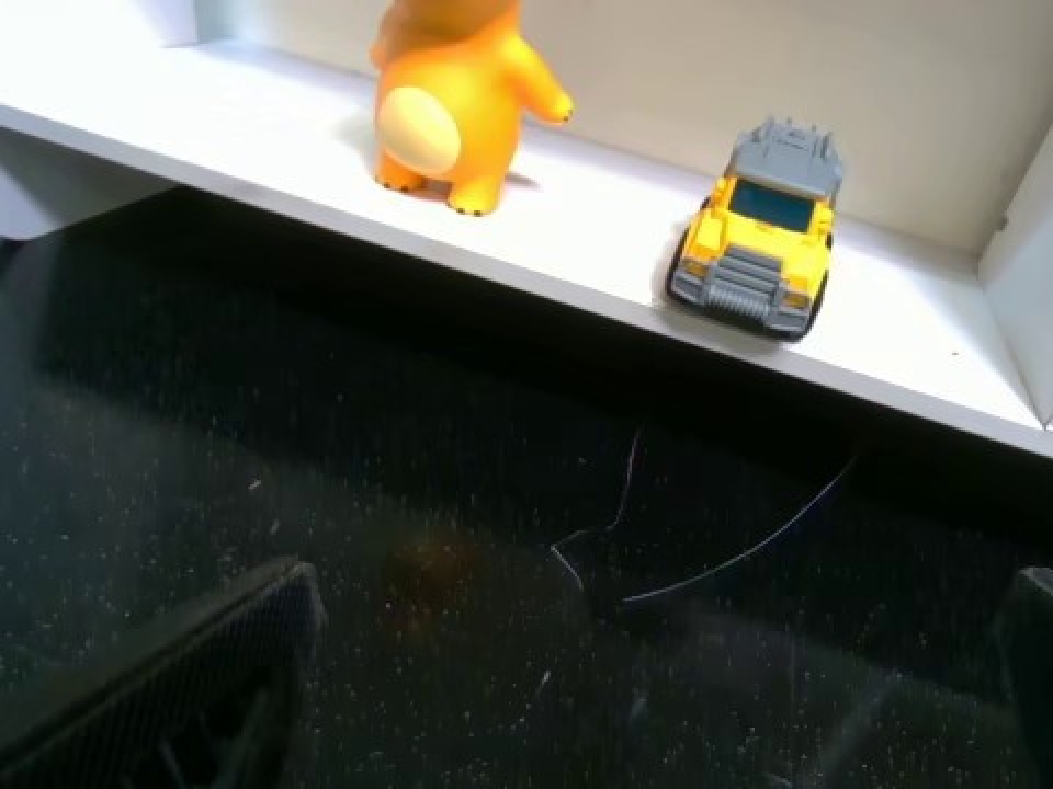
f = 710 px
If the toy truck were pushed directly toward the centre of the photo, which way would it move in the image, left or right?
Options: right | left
left
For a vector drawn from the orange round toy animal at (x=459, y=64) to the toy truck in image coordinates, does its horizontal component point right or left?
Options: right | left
right
